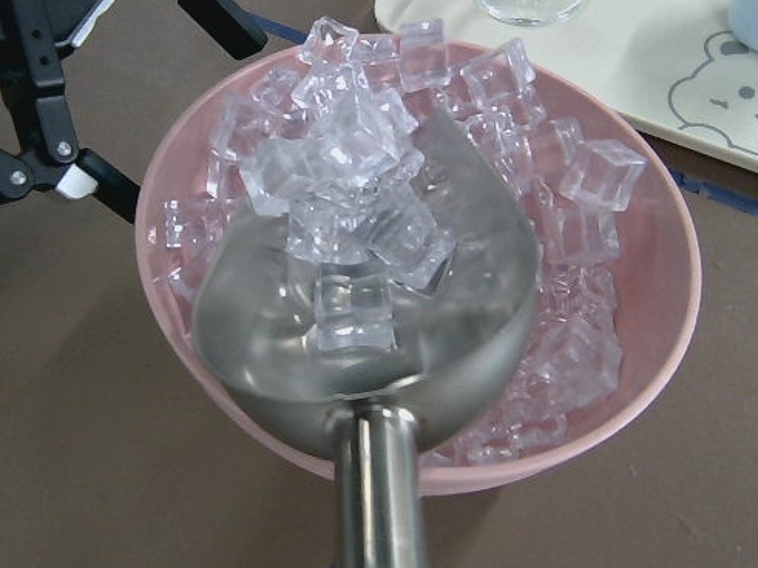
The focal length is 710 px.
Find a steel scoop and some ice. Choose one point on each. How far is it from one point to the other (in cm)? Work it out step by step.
Steel scoop: pixel (366, 408), depth ≈ 14.4 cm
Ice: pixel (602, 175), depth ≈ 27.9 cm
Offset in the image plane ≈ 11.7 cm
Depth offset = 27.9 − 14.4 = 13.5 cm
Distance = √(offset in the image plane² + depth offset²) = √(11.7² + 13.5²) = 17.9 cm
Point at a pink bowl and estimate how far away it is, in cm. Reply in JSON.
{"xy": [658, 267], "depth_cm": 26.0}
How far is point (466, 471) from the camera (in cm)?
20.5
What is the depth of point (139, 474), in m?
0.320
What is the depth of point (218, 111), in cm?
28.6
